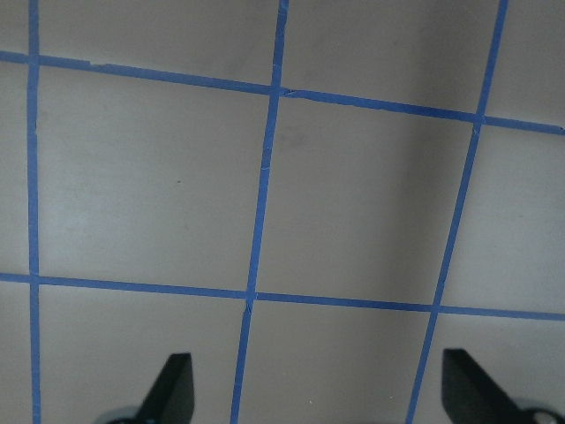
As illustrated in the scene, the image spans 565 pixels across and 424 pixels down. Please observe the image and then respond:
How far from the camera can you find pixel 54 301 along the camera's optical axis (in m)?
0.474

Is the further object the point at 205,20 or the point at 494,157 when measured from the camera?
the point at 494,157

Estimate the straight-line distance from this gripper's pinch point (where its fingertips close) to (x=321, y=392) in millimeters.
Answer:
425

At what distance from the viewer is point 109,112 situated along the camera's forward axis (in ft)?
1.417

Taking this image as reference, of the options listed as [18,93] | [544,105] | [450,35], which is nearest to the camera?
[18,93]

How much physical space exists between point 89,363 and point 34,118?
0.293 metres

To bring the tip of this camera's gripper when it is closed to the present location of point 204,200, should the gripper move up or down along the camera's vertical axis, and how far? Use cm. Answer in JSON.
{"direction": "up", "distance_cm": 7.0}

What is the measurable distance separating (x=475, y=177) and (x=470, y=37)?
6.28 inches

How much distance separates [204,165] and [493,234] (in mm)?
366

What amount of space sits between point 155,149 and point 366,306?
0.317 meters

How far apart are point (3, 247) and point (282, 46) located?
1.246 feet

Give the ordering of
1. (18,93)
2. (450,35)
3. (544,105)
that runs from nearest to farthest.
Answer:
1. (18,93)
2. (450,35)
3. (544,105)

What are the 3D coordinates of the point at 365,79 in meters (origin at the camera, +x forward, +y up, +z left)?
(0.452, 0.144, -0.086)

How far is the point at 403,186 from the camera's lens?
1.597 ft

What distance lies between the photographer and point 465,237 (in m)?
0.511

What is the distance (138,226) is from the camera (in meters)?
0.463

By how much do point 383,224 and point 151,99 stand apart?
0.301 metres

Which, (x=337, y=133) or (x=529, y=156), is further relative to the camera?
(x=529, y=156)

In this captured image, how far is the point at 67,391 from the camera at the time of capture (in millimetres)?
502

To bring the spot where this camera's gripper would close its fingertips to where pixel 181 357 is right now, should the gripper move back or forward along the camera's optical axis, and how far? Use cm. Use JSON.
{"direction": "back", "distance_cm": 2.0}

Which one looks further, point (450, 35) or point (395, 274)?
point (395, 274)

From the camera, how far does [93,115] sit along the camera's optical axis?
0.431 metres

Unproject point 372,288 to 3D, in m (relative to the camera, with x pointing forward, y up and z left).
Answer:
(0.513, -0.100, -0.106)

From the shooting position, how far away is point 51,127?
16.89 inches

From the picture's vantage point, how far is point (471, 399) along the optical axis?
0.122 meters

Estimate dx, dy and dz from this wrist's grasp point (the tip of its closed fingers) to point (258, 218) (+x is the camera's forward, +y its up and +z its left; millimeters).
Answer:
(317, 49, 45)

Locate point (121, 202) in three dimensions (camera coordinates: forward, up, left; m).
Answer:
(0.455, 0.007, 0.186)
